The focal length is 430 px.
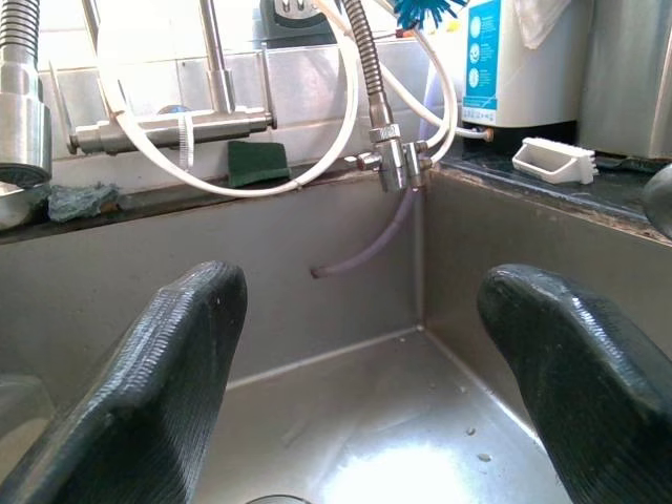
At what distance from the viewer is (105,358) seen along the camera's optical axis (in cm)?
6.2

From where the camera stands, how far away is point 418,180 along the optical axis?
0.34m

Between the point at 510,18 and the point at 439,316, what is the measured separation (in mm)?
309

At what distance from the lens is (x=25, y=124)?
17.4cm

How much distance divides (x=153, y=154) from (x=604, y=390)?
14.53 inches

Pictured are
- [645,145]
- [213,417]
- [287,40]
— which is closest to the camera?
[213,417]

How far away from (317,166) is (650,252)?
279 millimetres

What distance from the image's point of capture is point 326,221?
444 millimetres

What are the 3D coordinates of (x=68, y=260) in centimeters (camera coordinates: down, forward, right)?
(0.9, 36.7, -23.8)

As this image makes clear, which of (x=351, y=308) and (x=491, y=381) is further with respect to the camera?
(x=351, y=308)

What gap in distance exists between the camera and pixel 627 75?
0.33 metres

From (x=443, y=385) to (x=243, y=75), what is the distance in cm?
37.8

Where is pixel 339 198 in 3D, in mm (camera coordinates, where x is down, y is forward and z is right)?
(-54, 441, 0)

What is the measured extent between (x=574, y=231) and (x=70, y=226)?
404 millimetres

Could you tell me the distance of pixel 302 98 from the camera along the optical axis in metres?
0.45

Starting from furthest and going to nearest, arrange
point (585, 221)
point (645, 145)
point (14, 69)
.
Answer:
point (645, 145), point (585, 221), point (14, 69)

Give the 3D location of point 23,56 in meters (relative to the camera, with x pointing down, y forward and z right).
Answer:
(-0.085, 0.183, -0.138)

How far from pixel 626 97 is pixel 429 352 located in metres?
0.32

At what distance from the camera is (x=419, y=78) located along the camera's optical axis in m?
0.46

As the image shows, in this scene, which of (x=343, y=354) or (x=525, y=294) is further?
(x=343, y=354)

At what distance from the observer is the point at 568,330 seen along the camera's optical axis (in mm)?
70

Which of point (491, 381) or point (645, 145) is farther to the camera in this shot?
point (491, 381)

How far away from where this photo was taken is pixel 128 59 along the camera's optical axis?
0.38 m
